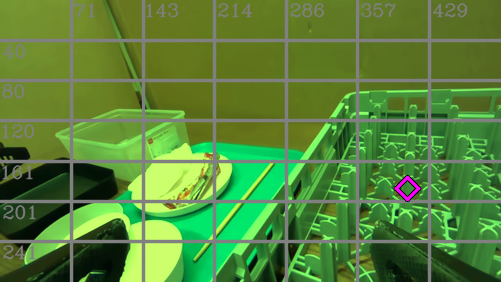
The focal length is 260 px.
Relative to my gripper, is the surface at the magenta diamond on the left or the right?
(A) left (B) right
(B) right
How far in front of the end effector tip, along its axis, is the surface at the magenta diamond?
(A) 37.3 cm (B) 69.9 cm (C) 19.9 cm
(C) 19.9 cm
